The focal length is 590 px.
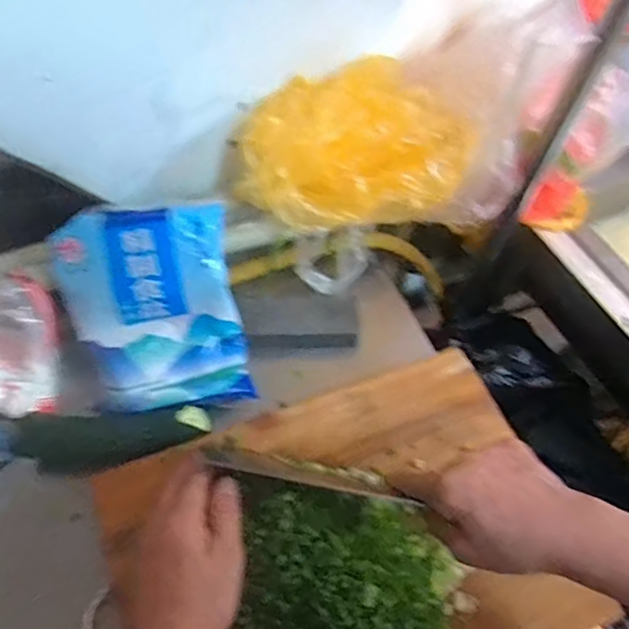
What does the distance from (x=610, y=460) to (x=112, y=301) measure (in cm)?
56.4

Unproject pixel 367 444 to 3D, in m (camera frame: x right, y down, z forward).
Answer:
(0.047, 0.116, 0.523)

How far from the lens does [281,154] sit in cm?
50.0

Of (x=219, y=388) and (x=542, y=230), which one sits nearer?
(x=219, y=388)

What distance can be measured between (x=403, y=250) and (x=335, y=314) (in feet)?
0.545

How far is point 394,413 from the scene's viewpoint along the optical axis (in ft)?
1.765

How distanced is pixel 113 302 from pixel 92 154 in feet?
0.434

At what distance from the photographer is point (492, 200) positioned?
0.520m

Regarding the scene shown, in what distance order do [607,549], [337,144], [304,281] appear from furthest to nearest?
[304,281] → [337,144] → [607,549]

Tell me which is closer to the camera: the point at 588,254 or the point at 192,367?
the point at 192,367

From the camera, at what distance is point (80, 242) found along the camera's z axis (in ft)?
1.639

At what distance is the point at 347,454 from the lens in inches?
20.35

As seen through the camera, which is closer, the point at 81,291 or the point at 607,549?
the point at 607,549

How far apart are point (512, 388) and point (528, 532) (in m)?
0.411

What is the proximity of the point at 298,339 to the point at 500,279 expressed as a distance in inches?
15.25

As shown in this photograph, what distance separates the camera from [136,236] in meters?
0.493

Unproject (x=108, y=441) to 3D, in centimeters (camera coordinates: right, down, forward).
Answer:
(-18.3, 11.3, 52.1)

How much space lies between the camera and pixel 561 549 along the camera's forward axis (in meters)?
0.354

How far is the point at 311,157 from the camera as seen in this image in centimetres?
49.2

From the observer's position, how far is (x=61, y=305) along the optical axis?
508mm

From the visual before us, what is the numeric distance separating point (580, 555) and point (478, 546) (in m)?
0.060

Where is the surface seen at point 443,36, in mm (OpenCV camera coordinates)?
(132, -284, 601)

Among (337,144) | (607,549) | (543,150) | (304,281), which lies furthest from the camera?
(304,281)
